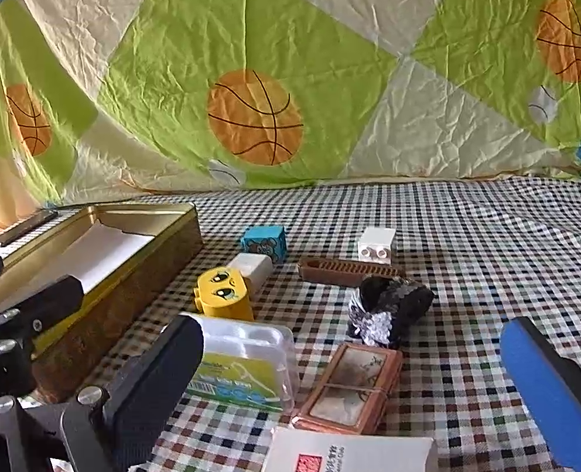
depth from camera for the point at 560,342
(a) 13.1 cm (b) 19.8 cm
b
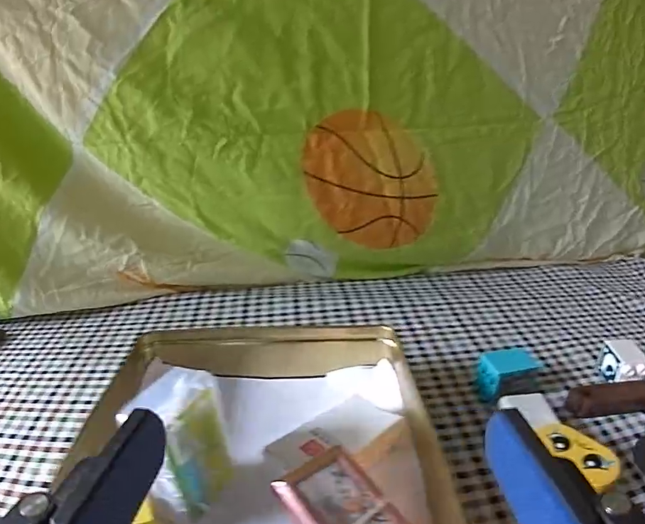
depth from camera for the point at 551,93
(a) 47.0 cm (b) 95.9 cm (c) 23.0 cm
a
